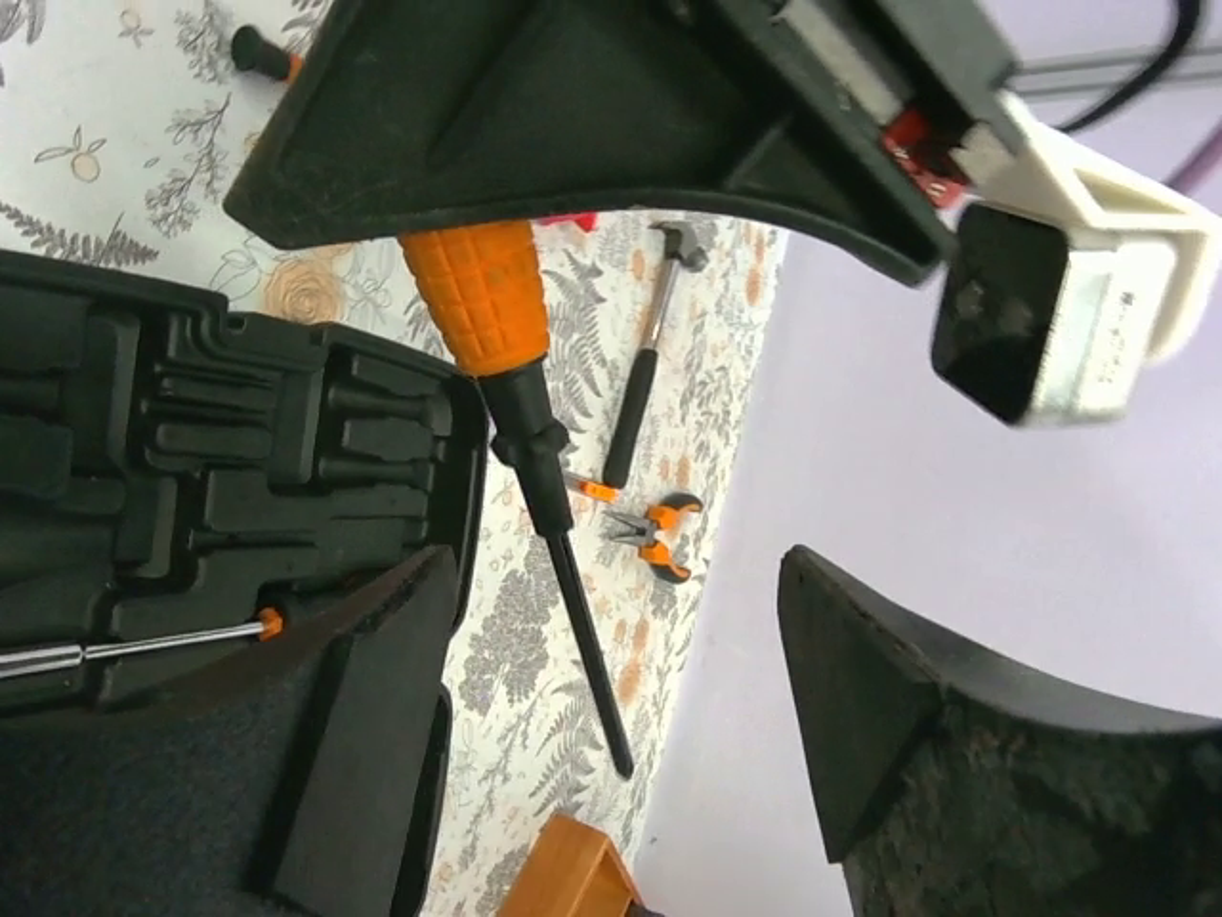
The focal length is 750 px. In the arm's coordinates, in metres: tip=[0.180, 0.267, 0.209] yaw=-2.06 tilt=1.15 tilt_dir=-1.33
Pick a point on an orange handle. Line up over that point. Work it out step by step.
Orange handle: pixel (478, 272)
Where the gripper would land: (125, 461)
Offset right in the image ~ -0.010 m (measured parallel to the ground, though from here the point appears right of the landing spot)
Offset up in the image ~ 0.056 m
Image right, in the arm's axes = (cos(yaw), sin(yaw)) = (cos(-2.06), sin(-2.06)) = (-0.470, -0.883)
Image up, in the arm's axes = (-sin(yaw), cos(yaw)) = (0.883, -0.470)
Move = offset right * image right + offset up * image up = -0.010 * (-0.470, -0.883) + 0.056 * (0.883, -0.470) = (0.054, -0.017) m
Goal = tip + move = (0.180, 0.267) + (0.054, -0.017) = (0.234, 0.250) m
Distance to move = sqrt(0.054**2 + (-0.017)**2) = 0.057 m
Already lined up (within 0.02 m)? 0.057 >= 0.02, so no
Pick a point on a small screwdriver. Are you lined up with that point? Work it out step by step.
Small screwdriver: pixel (62, 658)
Where the gripper would land: (125, 461)
Offset right in the image ~ -0.030 m
Offset up in the image ~ -0.056 m
Image right, in the arm's axes = (cos(yaw), sin(yaw)) = (cos(-2.06), sin(-2.06)) = (-0.470, -0.883)
Image up, in the arm's axes = (-sin(yaw), cos(yaw)) = (0.883, -0.470)
Move = offset right * image right + offset up * image up = -0.030 * (-0.470, -0.883) + (-0.056) * (0.883, -0.470) = (-0.035, 0.053) m
Goal = tip + move = (0.180, 0.267) + (-0.035, 0.053) = (0.145, 0.320) m
Distance to move = sqrt((-0.035)**2 + 0.053**2) = 0.064 m
Lined up (within 0.02 m)? 0.064 >= 0.02, so no
